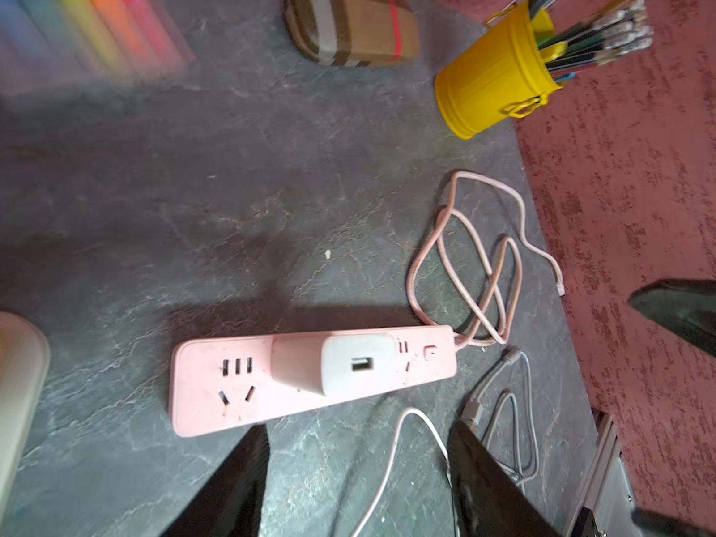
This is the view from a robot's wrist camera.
**Question:** Compute the depth difference, the surface at [351, 117] minus the surface at [217, 131].
**Answer:** roughly 8.1 centimetres

**Question:** Which sits further from the lens, the surface at [98, 415] or the surface at [688, 469]?
**Answer:** the surface at [688, 469]

**Question:** camera to the surface at [109, 159] distance pls
**Answer:** roughly 16.8 centimetres

**Question:** Please compare the surface at [341, 23] and the surface at [656, 266] and say which is nearer to the camera.
**Answer:** the surface at [341, 23]

**Question:** Straight-line distance, the surface at [351, 117] to the surface at [98, 415]?
**Answer:** roughly 27.6 centimetres

**Question:** Please determine how far apart the surface at [341, 23] and the surface at [109, 159] are.
**Answer:** roughly 20.3 centimetres

